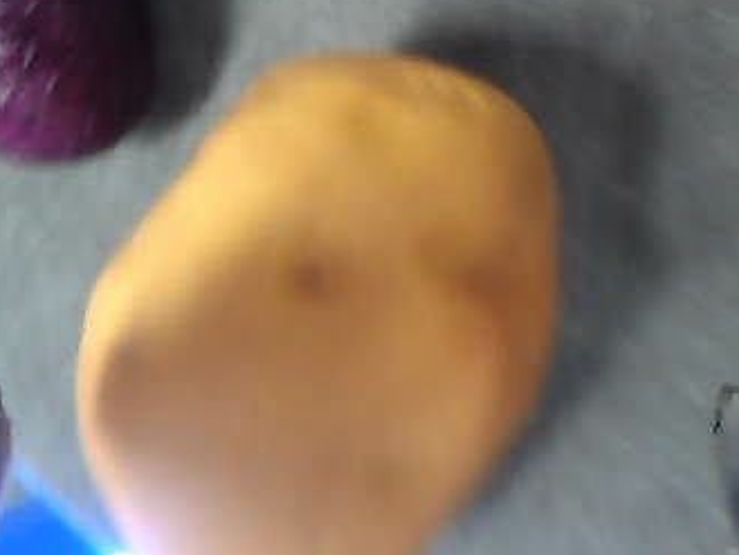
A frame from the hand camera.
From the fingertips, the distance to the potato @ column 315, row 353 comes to 1.1 centimeters.
